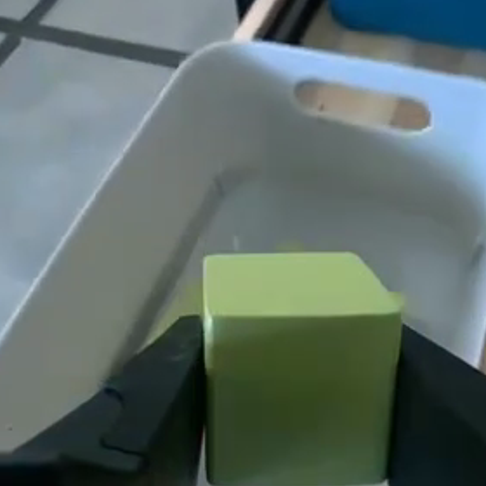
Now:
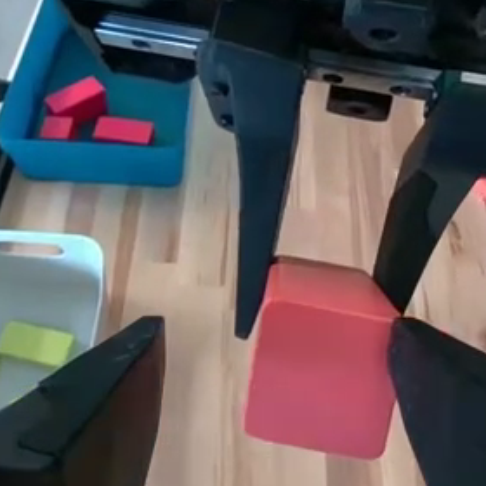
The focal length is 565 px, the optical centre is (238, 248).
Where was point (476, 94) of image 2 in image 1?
out of view
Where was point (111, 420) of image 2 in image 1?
on the gripper
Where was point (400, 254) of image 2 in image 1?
moved
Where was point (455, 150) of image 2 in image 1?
moved
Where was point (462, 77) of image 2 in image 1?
out of view
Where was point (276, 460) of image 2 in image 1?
out of view
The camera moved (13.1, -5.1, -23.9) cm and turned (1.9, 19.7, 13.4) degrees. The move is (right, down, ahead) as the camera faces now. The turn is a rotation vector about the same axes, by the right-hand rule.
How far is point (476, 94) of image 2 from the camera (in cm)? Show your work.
Same point in image 1: out of view, so can't triangulate
Estimated depth: about 15.4 cm
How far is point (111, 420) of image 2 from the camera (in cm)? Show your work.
Same point in image 1: it moves with the camera, so can't triangulate
Estimated depth: about 7.3 cm
